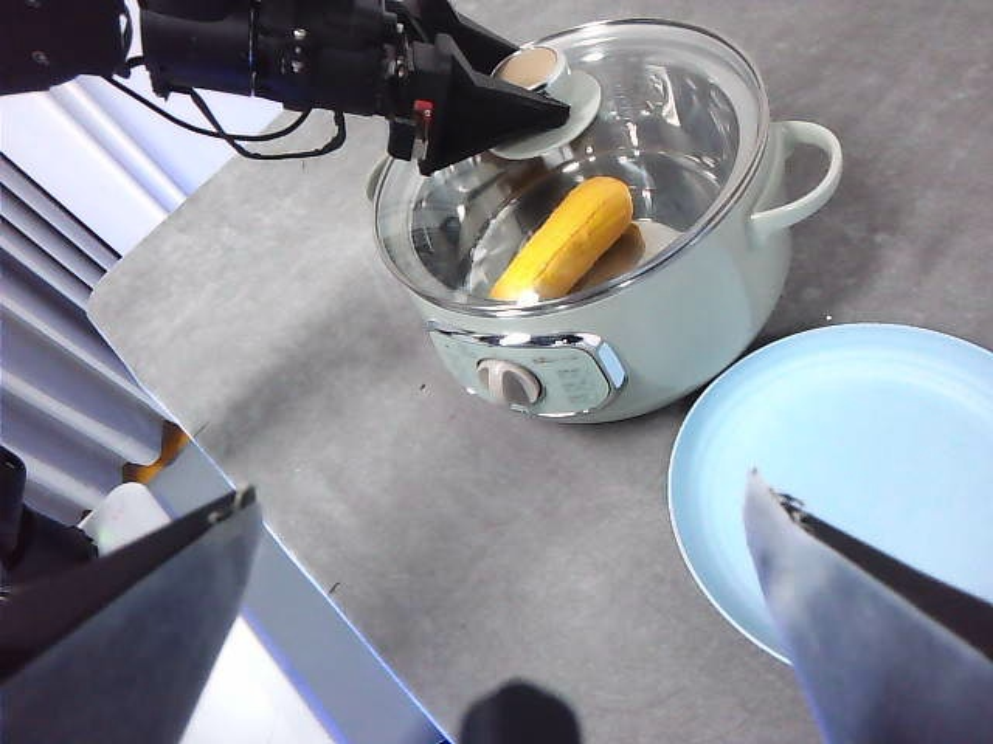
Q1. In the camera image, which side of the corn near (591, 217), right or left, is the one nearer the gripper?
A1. left

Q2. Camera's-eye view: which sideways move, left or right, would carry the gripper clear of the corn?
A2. left

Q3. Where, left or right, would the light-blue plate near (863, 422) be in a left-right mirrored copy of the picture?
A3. left

